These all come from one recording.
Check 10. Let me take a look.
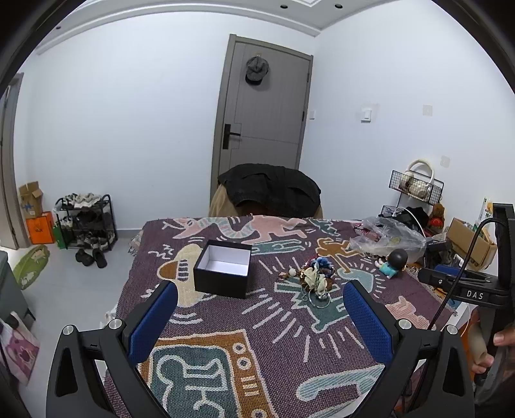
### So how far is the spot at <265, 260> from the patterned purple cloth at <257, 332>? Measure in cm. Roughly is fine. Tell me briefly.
Roughly 22 centimeters in a straight line.

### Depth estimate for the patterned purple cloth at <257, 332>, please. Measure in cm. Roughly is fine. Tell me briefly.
30 centimeters, roughly.

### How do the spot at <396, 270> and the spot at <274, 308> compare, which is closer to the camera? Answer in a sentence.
The spot at <274, 308> sits closer.

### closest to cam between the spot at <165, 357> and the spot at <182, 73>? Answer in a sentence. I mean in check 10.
It looks like the spot at <165, 357> is nearer.

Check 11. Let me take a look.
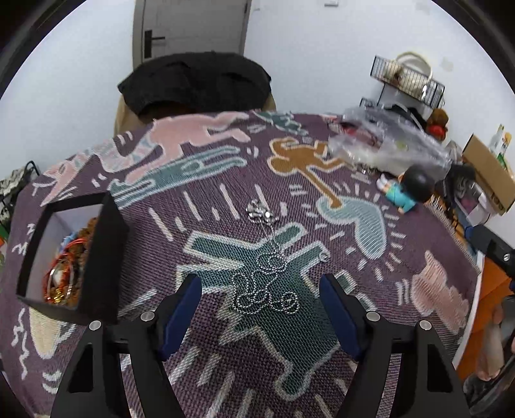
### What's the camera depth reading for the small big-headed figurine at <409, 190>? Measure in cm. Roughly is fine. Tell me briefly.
About 24 centimeters from the camera.

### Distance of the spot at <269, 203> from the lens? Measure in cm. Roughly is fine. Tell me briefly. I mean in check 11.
Around 24 centimeters.

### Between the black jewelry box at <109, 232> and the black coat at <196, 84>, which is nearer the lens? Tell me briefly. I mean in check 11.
Should be the black jewelry box.

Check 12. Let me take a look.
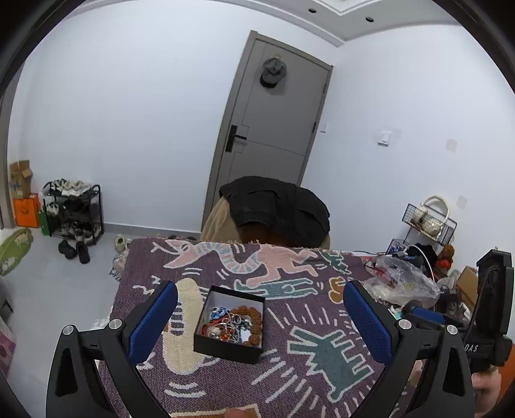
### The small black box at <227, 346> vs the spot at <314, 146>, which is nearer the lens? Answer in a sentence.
I'd say the small black box at <227, 346>.

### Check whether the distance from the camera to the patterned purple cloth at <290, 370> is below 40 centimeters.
Yes.

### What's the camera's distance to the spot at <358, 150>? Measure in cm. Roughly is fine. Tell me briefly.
Roughly 122 centimeters.

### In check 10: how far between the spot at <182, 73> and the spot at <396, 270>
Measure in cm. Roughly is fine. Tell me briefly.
Around 195 centimeters, point to point.

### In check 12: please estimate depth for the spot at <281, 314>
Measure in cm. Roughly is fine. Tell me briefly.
Roughly 39 centimeters.

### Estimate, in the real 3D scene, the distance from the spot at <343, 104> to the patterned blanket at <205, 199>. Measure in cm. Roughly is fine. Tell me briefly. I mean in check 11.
Looks like 91 centimeters.

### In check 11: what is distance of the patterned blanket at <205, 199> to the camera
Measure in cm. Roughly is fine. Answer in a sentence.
Its depth is about 23 centimeters.

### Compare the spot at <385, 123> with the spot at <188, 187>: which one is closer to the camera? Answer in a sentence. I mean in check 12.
I'd say the spot at <385, 123>.

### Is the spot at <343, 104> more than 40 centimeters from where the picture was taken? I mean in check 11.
Yes.

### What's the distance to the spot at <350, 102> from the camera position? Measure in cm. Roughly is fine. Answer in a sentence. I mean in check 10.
The spot at <350, 102> sits about 118 centimeters away.

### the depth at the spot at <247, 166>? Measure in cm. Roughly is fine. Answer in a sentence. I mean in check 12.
The spot at <247, 166> sits about 170 centimeters away.

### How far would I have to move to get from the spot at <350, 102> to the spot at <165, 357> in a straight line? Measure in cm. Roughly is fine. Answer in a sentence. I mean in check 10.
I'd say 169 centimeters.

